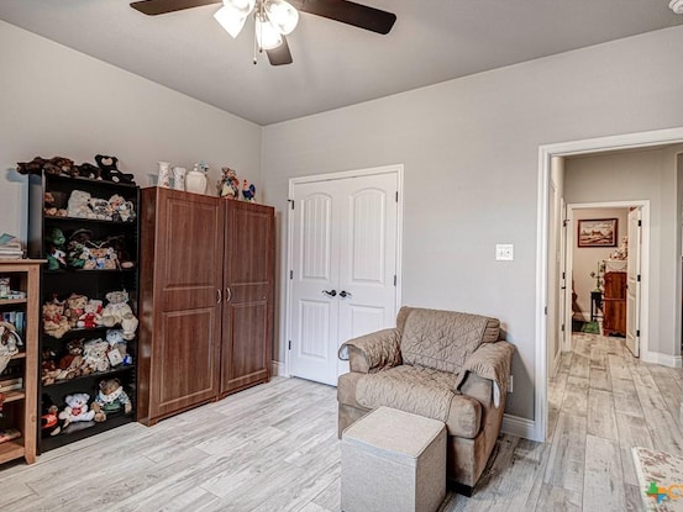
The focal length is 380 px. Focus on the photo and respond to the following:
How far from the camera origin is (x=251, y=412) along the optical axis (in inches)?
123

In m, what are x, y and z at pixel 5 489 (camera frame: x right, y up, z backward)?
(-1.81, -1.26, -2.11)

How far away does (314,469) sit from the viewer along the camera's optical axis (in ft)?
7.56

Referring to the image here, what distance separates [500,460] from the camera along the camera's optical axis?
239cm

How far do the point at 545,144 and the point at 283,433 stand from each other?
2.83 metres

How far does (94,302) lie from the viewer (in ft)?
9.21

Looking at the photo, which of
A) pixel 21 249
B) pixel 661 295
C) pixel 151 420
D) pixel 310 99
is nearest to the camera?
pixel 21 249

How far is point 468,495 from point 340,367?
6.03 ft

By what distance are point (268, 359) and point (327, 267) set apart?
3.69ft

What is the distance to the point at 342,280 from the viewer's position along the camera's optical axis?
12.2ft

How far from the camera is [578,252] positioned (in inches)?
300

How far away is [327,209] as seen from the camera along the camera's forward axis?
3810 mm

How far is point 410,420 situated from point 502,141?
214 centimetres

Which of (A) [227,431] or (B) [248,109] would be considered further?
(B) [248,109]

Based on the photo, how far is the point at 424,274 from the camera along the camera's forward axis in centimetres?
321

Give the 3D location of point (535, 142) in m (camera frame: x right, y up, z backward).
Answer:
(1.43, 0.84, -2.72)

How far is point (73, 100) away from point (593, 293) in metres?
8.31

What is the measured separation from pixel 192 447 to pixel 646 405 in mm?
3794

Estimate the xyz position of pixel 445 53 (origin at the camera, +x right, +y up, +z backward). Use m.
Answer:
(0.74, 1.45, -2.66)

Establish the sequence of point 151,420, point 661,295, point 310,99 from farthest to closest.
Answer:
point 661,295
point 310,99
point 151,420

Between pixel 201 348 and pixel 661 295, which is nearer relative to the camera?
pixel 201 348

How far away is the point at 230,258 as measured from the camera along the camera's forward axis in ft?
11.3

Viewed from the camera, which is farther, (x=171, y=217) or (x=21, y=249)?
(x=171, y=217)
